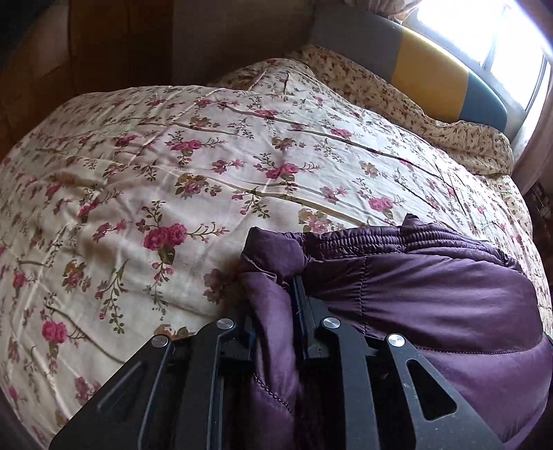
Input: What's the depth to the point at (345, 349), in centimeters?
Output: 6.4 cm.
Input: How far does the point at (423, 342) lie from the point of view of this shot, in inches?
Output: 3.5 in.
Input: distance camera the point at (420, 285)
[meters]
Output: 0.108 m.
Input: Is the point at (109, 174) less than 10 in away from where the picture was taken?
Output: Yes.
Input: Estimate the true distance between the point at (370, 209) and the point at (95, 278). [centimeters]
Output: 23.7 cm.
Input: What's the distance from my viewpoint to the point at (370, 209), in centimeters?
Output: 18.7 cm.
